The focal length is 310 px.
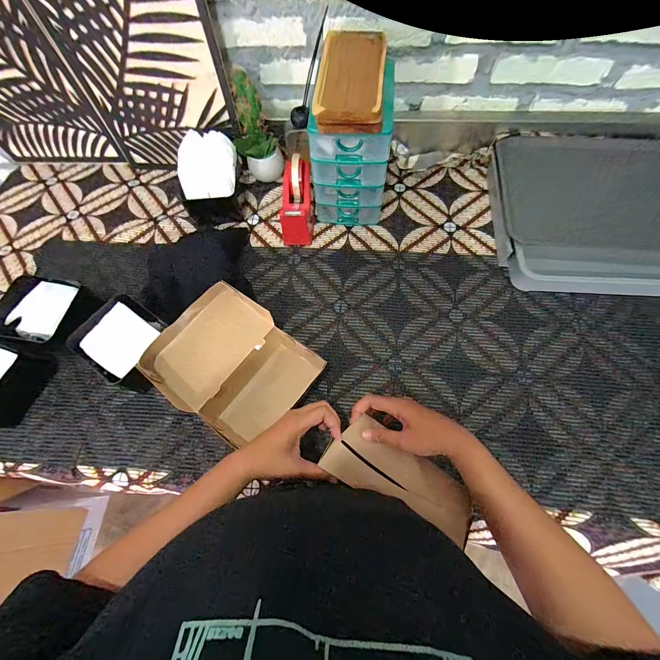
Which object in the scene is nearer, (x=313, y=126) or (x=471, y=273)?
(x=313, y=126)

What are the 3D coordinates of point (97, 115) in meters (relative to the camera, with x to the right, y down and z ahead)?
(-0.504, -0.465, 0.663)

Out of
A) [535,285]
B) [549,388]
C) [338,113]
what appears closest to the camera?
[338,113]

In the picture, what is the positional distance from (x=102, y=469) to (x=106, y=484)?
2.4 cm

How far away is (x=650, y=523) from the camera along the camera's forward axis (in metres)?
0.42

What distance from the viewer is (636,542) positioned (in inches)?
16.63

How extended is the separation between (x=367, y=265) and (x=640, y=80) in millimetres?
592

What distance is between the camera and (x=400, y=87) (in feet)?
2.01

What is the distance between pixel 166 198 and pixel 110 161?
0.704 feet

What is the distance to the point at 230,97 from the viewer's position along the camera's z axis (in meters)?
0.60

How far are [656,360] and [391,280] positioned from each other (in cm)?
45.4

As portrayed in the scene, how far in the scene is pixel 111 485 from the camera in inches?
18.69

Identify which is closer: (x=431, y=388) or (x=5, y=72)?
(x=431, y=388)

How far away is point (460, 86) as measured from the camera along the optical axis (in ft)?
2.00

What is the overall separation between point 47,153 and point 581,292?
47.84 inches

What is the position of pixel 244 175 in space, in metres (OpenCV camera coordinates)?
(-0.197, -0.353, 0.700)

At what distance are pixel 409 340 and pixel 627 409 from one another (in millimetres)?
342

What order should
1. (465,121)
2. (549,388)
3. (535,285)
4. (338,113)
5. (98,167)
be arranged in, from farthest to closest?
(98,167) > (465,121) > (535,285) > (549,388) > (338,113)

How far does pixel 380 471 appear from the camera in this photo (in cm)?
36.7

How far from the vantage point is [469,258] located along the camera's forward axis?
604 mm

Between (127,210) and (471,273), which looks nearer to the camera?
(471,273)

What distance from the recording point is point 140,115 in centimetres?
64.9

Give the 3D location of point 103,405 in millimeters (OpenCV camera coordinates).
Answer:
(-383, 128, 516)
